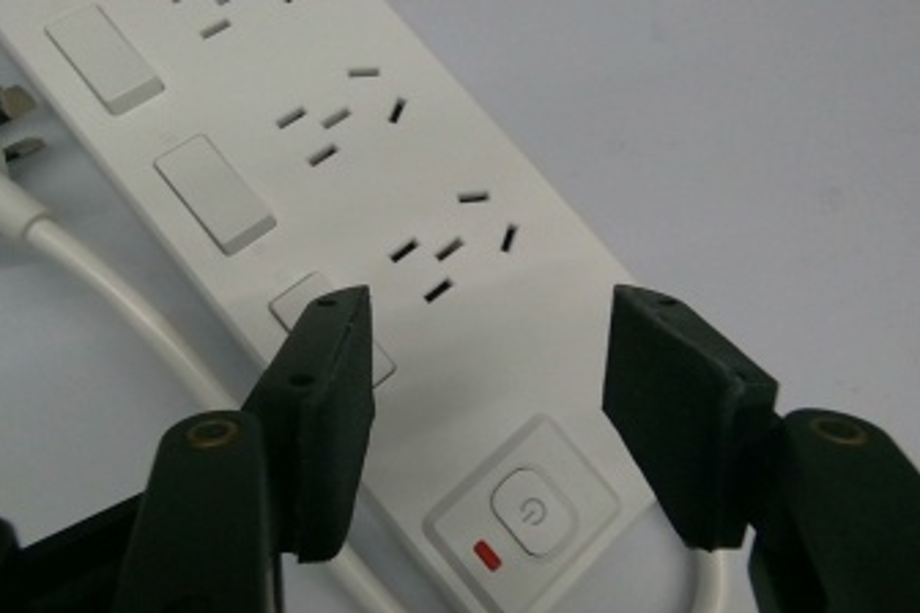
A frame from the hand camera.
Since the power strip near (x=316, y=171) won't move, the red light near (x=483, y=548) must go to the left in the image to meet it.
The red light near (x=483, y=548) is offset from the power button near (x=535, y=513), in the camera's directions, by 1.2 centimetres to the left, 0.6 centimetres down and 0.4 centimetres back.
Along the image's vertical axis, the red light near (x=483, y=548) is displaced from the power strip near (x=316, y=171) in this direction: down.
